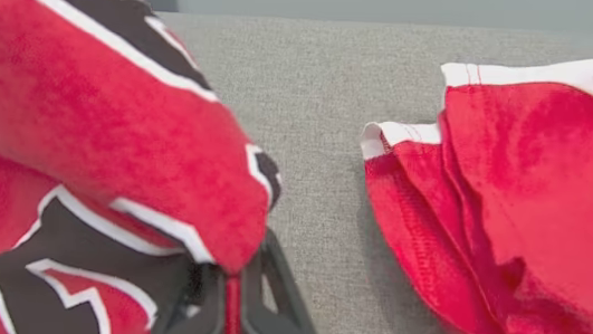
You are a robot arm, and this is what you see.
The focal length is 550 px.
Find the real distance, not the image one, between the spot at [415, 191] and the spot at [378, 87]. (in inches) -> approx 4.2 in
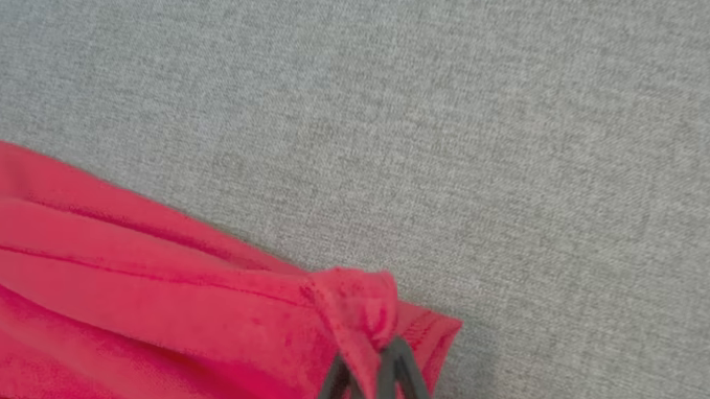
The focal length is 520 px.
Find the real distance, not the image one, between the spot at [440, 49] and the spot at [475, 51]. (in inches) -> approx 0.4 in
